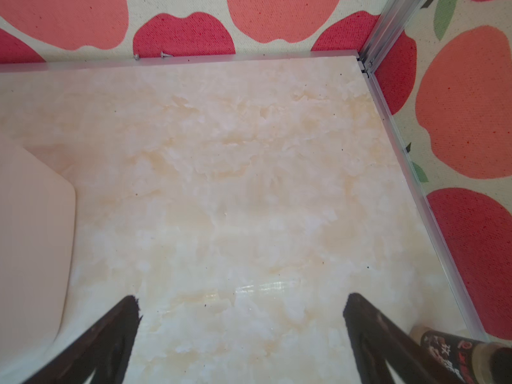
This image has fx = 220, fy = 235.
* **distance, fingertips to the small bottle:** 22.4 centimetres.
